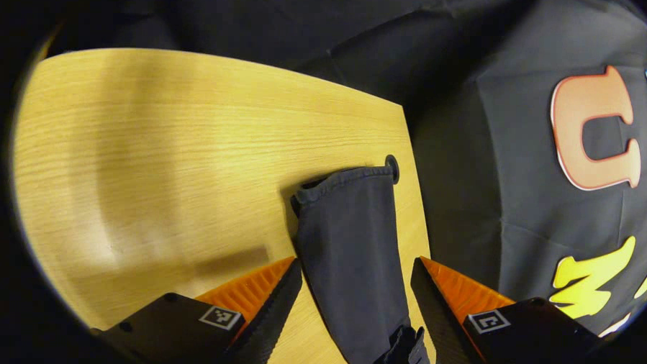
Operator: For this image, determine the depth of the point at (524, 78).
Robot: 254 millimeters.
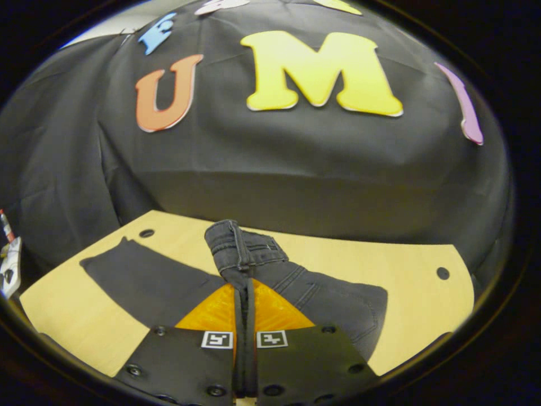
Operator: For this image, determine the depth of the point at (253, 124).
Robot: 462 millimeters.
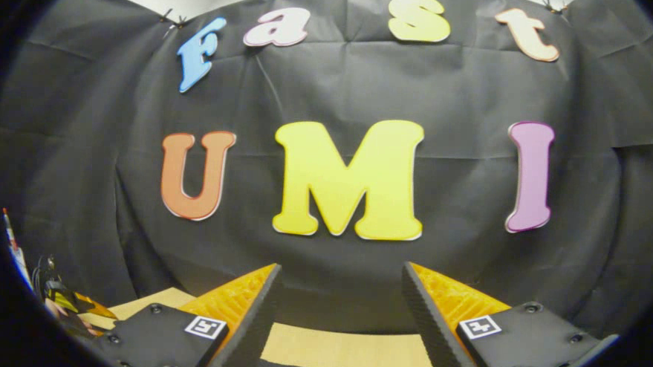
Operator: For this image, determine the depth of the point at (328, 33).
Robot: 653 millimeters.
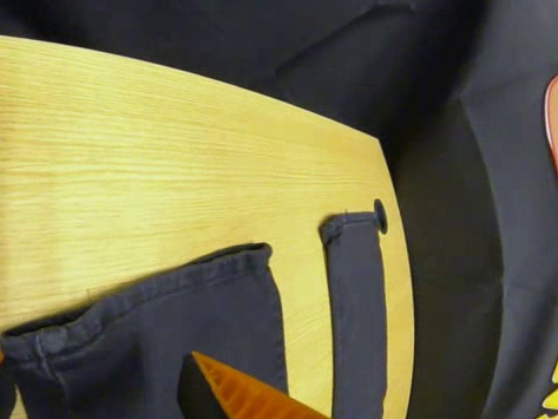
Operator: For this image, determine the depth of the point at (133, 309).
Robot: 163 millimeters.
